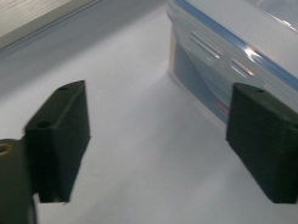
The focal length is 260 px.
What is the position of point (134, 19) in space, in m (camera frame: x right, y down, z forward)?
(-0.012, -0.077, 0.220)

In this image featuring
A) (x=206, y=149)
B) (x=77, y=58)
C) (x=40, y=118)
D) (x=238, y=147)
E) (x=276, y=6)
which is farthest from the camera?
(x=77, y=58)

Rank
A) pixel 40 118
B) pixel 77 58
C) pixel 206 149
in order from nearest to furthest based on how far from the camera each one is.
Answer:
pixel 40 118, pixel 206 149, pixel 77 58

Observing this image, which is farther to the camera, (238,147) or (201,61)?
(201,61)

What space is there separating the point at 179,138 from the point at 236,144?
0.067 m

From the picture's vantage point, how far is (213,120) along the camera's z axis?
174 millimetres

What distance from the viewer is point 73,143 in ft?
0.293

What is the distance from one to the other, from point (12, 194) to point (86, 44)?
166 mm

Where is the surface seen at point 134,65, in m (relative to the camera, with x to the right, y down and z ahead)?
(-0.011, -0.035, 0.196)

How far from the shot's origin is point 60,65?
0.640 ft

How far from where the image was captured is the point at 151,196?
149 mm

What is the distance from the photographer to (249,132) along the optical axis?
94 mm

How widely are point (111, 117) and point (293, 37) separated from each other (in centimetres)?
11.2

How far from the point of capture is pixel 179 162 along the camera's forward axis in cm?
15.9

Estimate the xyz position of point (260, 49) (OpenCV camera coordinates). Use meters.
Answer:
(0.050, -0.028, 0.118)

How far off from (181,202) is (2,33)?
0.173 meters

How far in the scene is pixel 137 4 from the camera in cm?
22.9

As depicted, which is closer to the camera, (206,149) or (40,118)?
(40,118)

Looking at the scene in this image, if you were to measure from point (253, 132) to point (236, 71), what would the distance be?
44 millimetres

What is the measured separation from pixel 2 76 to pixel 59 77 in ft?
0.137

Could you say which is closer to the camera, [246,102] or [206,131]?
[246,102]

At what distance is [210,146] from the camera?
164 mm

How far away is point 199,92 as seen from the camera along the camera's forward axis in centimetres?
17.4
